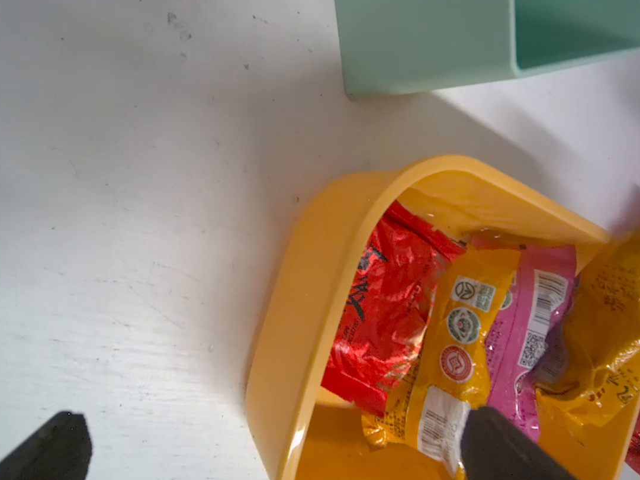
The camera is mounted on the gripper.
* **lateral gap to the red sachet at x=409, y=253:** 2.3 inches to the right
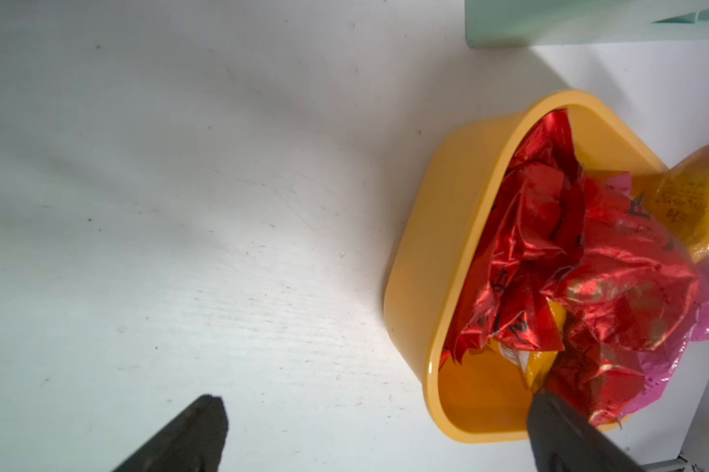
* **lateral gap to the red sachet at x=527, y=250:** 2.3 inches to the right
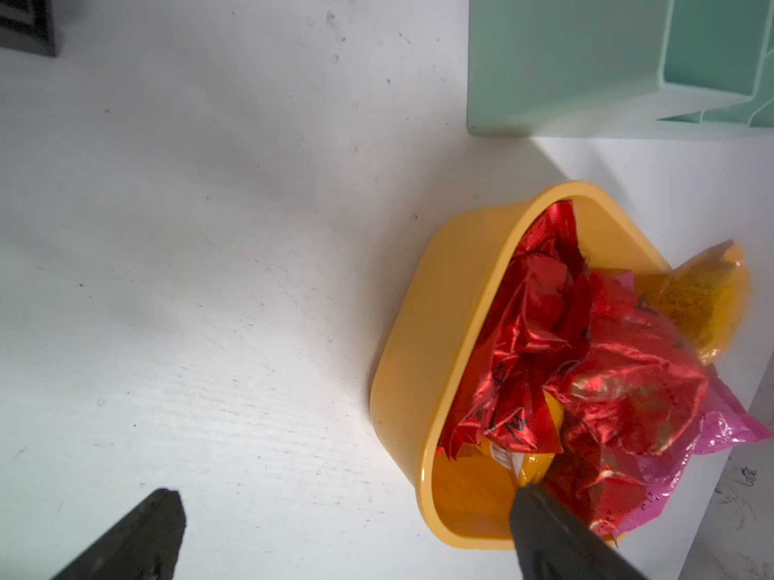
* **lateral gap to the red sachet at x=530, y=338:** 2.7 inches to the right
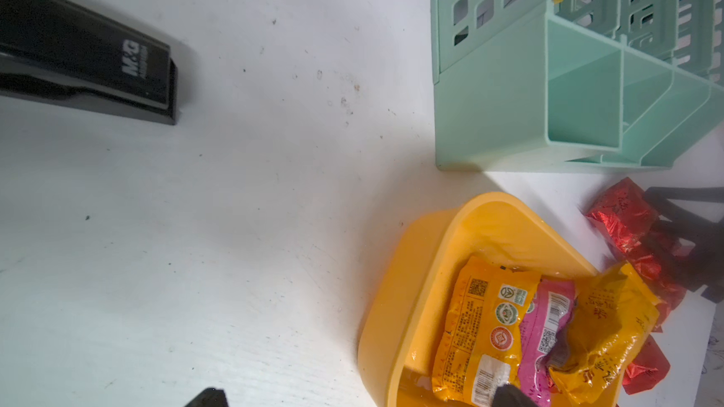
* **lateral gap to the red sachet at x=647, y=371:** 13.7 inches to the right
